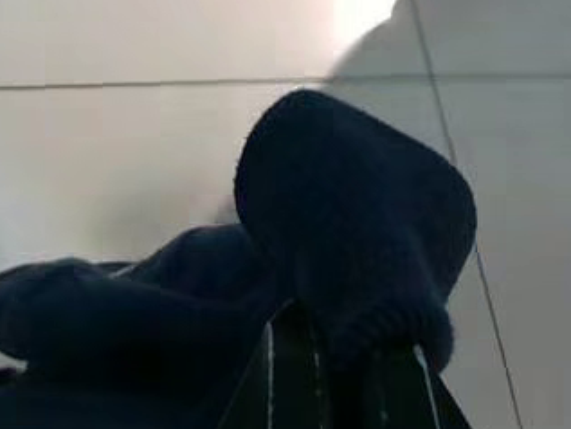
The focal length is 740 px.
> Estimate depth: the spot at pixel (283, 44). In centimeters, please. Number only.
79.8
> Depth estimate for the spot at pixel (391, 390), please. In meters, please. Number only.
0.078
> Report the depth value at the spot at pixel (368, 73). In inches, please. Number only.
32.2
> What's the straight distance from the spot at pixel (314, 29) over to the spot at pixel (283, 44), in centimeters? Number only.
4.1
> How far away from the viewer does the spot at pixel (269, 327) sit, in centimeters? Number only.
8.2
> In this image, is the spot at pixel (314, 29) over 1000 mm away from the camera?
no
